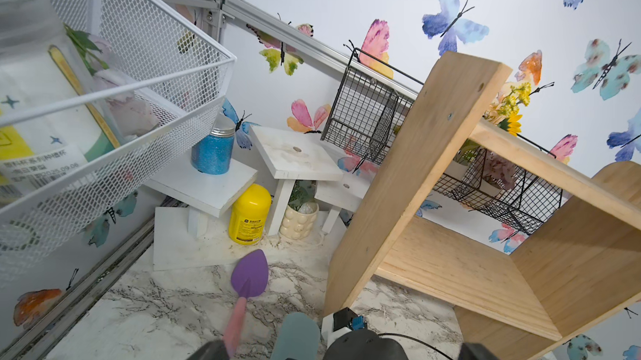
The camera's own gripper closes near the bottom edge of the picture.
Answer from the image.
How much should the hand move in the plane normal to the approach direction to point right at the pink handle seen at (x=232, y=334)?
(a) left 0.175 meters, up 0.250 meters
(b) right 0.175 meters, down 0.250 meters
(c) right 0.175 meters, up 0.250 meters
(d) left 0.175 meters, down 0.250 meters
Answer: (d) left 0.175 meters, down 0.250 meters
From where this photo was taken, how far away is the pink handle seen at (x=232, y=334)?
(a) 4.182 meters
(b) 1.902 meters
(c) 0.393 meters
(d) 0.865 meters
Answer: (c) 0.393 meters
